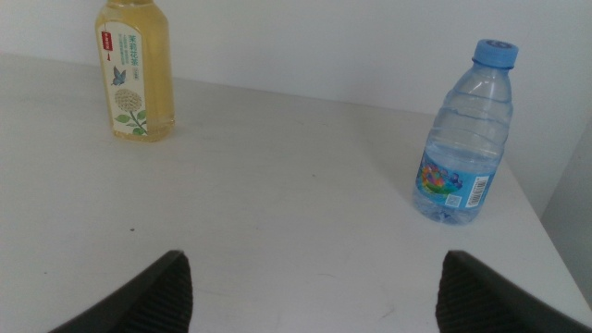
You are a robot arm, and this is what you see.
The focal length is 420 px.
Compared with the fingertips, the bottle located at (463, 152) sits off to the side by 137 mm right.
Counting only the direction the gripper points, the bottle located at (463, 152) is ahead of the jaw tips by 243 mm.
